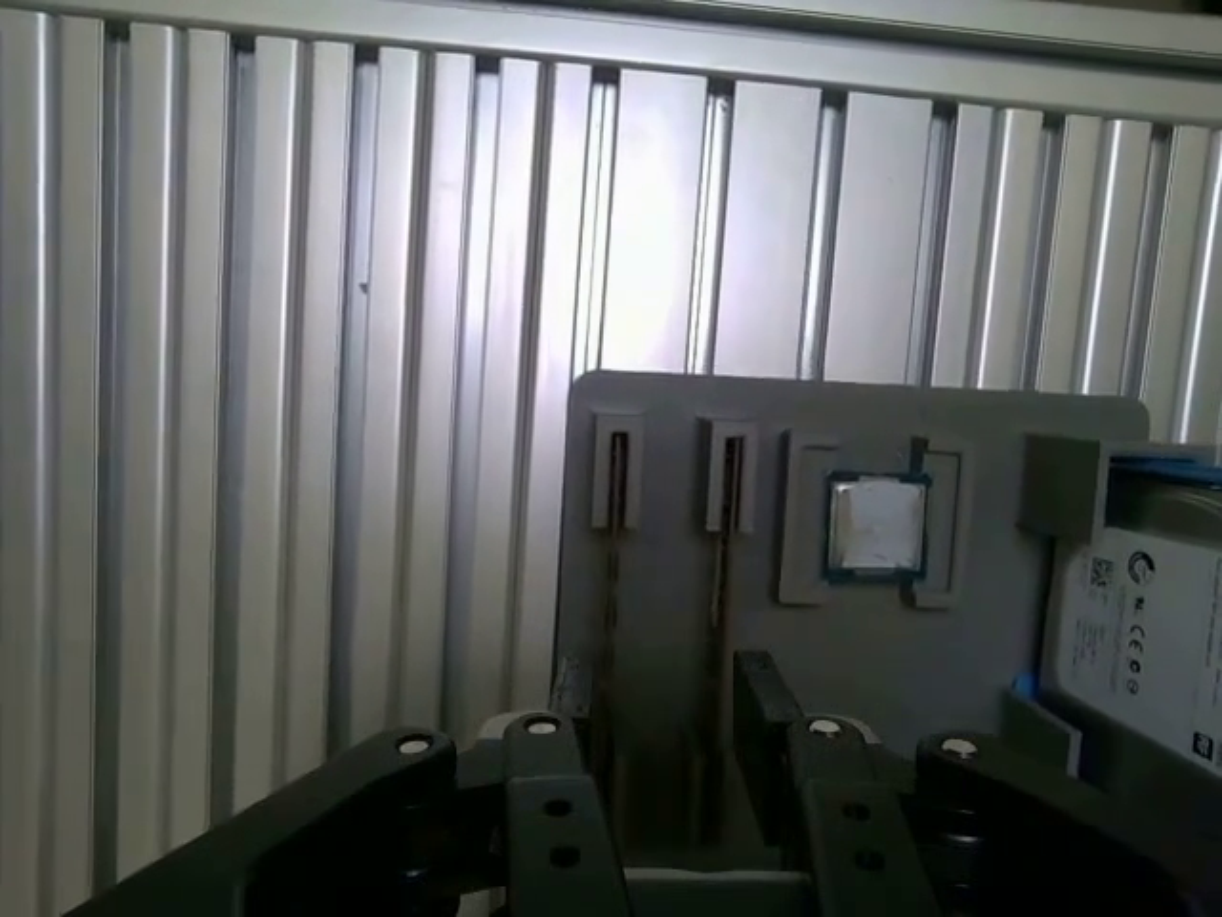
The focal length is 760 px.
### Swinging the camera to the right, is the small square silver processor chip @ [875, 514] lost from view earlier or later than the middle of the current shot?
later

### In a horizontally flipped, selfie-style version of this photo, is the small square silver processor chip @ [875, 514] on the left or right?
left

